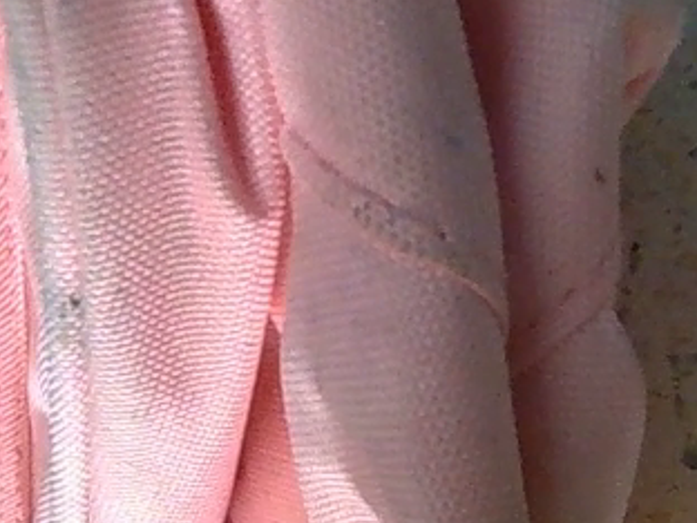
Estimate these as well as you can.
(1) How much distance separates the camera from the spot at pixel (56, 416), in centimetres?
Solution: 12.9
(2) Please report the distance between the lens and the spot at pixel (642, 184). (Unit: centimetres)
Solution: 11.4
(3) How far from the camera would you say the spot at pixel (434, 52) is, in centimetres?
Solution: 8.9
(4) Which is closer to the camera if you compare the spot at pixel (103, 246) and the spot at pixel (521, 79)?
Solution: spot at pixel (521, 79)
(5) Which is farther out, the spot at pixel (94, 517) or the spot at pixel (593, 146)?
Solution: spot at pixel (94, 517)
(6) how far away is the spot at pixel (103, 246) from the spot at pixel (593, 146)
(Unit: centimetres)
Solution: 6.3
